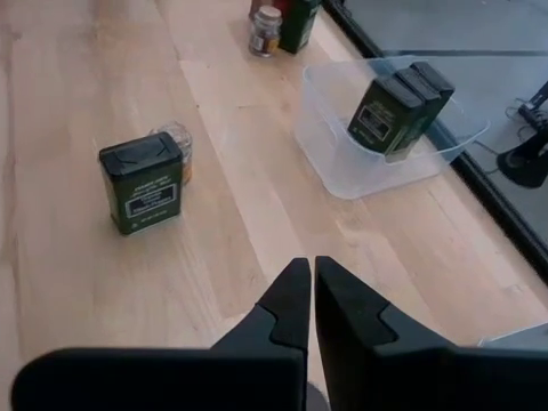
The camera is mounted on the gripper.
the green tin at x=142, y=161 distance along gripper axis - 6.8 in
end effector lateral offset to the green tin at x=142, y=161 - Left 4.3 in
